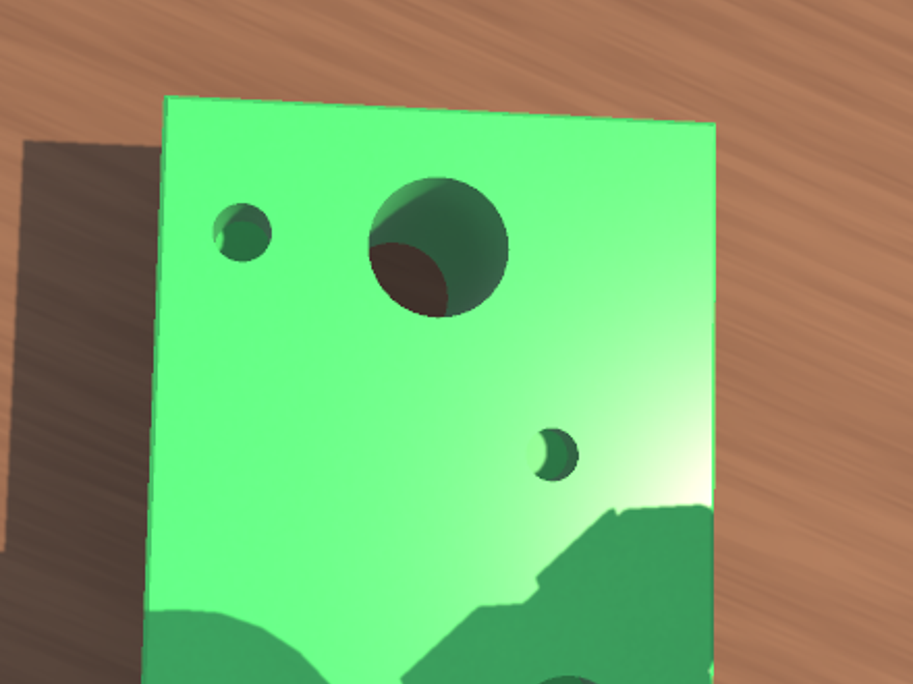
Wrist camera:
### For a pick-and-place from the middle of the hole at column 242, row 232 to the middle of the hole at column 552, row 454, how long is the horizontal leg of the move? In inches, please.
1.5 inches

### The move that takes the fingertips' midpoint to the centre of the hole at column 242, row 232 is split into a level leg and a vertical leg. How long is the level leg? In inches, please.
1.6 inches

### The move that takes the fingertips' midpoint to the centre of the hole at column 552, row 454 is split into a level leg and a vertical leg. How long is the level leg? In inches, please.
1.0 inches

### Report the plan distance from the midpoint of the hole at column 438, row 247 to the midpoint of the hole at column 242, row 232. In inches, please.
0.8 inches

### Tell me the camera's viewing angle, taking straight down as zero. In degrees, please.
11°

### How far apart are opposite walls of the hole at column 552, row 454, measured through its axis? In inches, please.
0.2 inches

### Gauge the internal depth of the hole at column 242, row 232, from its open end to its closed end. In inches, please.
0.4 inches

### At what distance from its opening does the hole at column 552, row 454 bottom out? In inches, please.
0.2 inches

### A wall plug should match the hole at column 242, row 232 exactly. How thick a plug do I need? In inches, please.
0.2 inches

